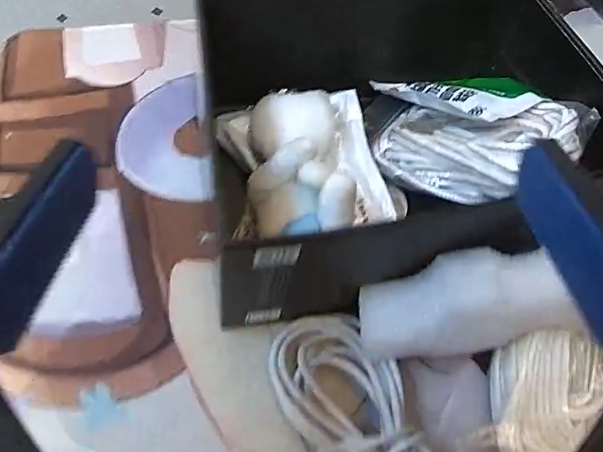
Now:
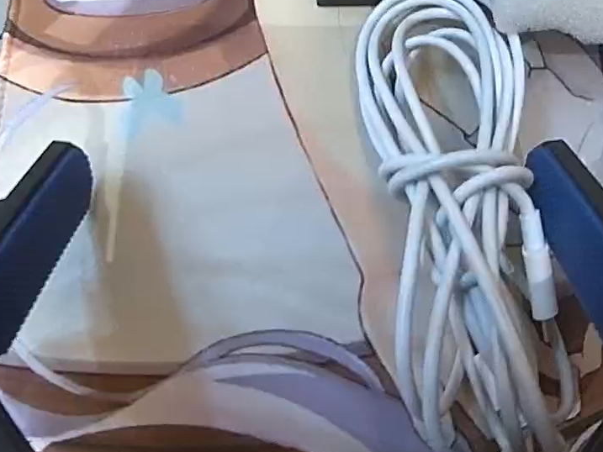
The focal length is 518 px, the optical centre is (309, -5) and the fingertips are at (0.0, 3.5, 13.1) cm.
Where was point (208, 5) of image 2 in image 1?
[136, 329]
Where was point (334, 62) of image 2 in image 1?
[239, 373]
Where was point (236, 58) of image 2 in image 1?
[163, 373]
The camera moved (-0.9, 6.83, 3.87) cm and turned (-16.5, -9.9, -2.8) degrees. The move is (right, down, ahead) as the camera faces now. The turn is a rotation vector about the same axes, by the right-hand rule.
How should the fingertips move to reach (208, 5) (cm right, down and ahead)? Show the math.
Match in image 1: (136, 329)
Lens distortion: too large to triangulate
Estimated depth ~ 15.4 cm
Right of the camera = (x - centre x) * depth / focal length = (208 - 309) * 15.4 / 518 = -3.0 cm
Down from the camera = (y - centre y) * depth / focal length = (5 - (-5)) * 15.4 / 518 = 0.3 cm
From the fingertips = (right, down, depth) - fingertips = (-3.0, 0.3, 15.4) - (0.0, 3.5, 13.1) = (-3.0, -3.2, 2.3) cm
Would the fingertips close on that exact spot? no
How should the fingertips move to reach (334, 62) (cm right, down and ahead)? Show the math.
Match in image 1: (239, 373)
Lens distortion: too large to triangulate
Estimated depth ~ 14.4 cm
Right of the camera = (x - centre x) * depth / focal length = (334 - 309) * 14.4 / 518 = 0.7 cm
Down from the camera = (y - centre y) * depth / focal length = (62 - (-5)) * 14.4 / 518 = 1.9 cm
From the fingertips = (right, down, depth) - fingertips = (0.7, 1.9, 14.4) - (0.0, 3.5, 13.1) = (0.7, -1.6, 1.3) cm
Would the fingertips close on that exact spot? no
